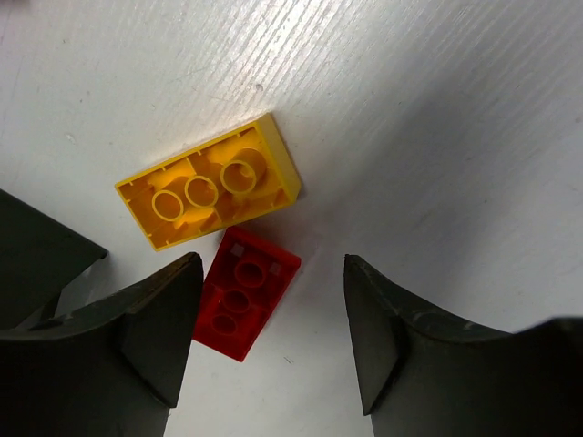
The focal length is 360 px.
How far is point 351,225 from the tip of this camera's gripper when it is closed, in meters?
0.04

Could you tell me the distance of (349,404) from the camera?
7.89 inches

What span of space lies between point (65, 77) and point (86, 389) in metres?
0.13

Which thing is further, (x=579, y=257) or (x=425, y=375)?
(x=579, y=257)

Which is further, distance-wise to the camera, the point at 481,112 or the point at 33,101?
the point at 33,101

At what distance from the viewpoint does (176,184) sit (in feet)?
0.46

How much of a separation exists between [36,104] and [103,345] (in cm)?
13.4

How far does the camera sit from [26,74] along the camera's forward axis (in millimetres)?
149

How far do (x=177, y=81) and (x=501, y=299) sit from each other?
0.16 m

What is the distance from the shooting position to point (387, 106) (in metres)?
0.13

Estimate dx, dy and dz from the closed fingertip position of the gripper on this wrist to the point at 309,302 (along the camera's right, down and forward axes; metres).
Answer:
(0.017, 0.022, 0.024)

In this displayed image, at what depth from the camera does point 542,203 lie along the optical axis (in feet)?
0.44

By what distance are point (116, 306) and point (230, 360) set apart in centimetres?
12.7

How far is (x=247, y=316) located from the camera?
0.520 feet

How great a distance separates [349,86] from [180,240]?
0.286ft

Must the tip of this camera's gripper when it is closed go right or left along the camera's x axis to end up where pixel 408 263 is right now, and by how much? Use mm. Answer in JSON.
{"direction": "right", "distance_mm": 59}

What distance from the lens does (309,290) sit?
0.17m

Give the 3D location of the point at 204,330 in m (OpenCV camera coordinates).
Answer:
(-0.037, 0.050, 0.165)

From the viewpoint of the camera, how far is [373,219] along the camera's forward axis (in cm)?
14.9

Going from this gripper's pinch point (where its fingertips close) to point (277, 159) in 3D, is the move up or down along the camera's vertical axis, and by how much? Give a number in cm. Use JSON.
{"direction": "up", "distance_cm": 3.9}

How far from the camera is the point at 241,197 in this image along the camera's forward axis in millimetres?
137

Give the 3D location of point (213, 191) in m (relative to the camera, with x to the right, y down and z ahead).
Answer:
(-0.027, -0.012, 0.136)

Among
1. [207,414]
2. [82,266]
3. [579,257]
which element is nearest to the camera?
[579,257]

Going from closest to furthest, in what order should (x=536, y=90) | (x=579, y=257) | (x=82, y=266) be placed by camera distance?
1. (x=536, y=90)
2. (x=579, y=257)
3. (x=82, y=266)

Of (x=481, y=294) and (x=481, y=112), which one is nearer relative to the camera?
(x=481, y=112)

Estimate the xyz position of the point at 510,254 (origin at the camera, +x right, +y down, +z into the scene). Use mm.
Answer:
(92, 13, 145)
